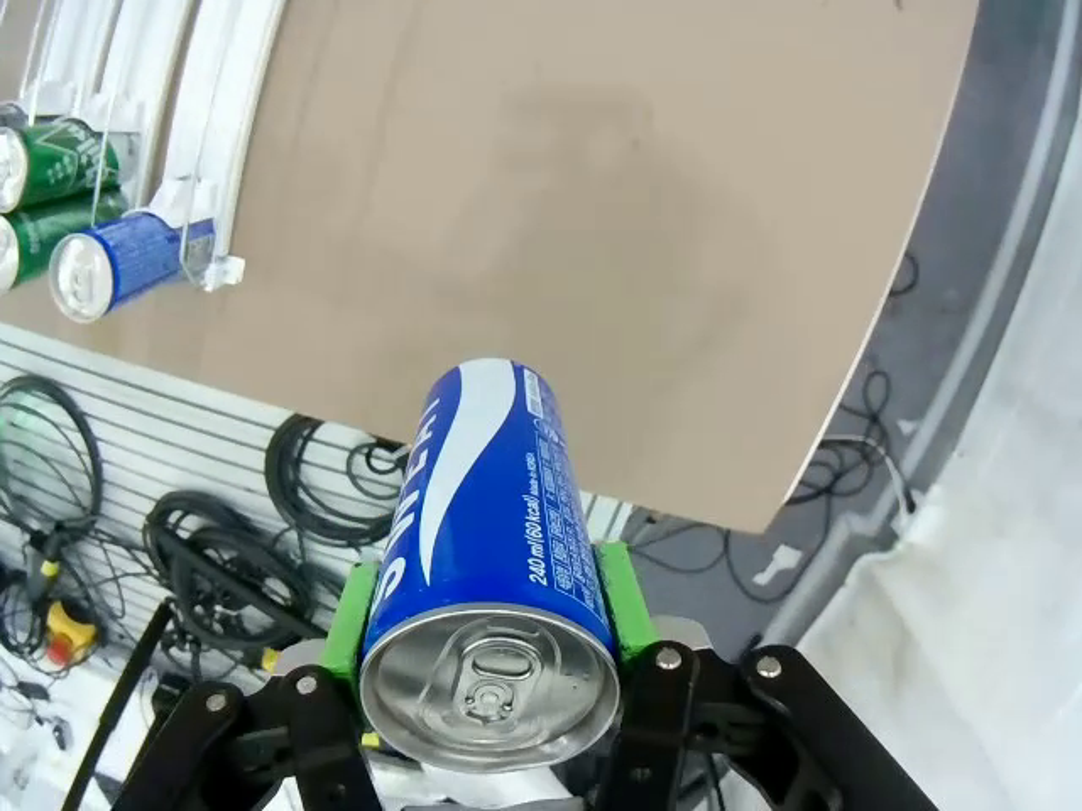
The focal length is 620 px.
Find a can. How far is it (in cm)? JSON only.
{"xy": [491, 646], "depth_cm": 10.4}
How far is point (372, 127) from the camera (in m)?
0.37
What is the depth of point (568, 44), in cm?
35.4
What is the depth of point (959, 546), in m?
1.31
